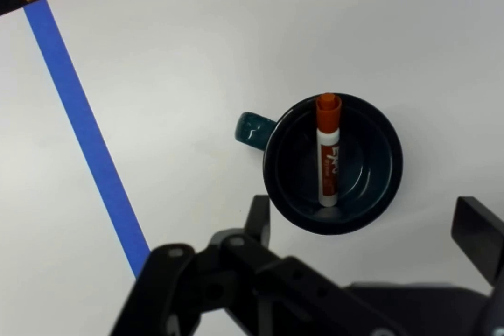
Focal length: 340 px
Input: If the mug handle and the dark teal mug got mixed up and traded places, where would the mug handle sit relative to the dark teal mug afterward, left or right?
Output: right
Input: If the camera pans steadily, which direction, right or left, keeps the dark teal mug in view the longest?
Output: right
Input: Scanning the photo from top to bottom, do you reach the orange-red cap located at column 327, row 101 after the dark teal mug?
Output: no
